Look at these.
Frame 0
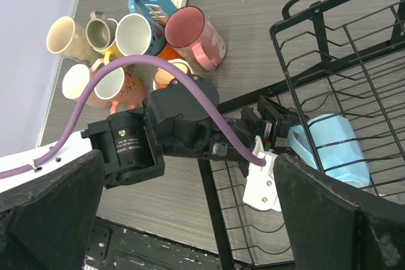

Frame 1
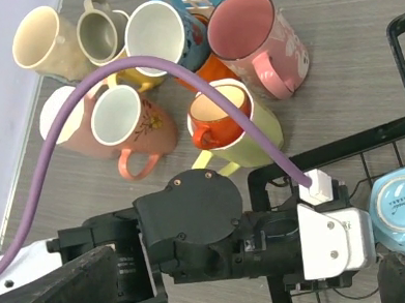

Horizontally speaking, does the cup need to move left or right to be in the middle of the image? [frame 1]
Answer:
Right.
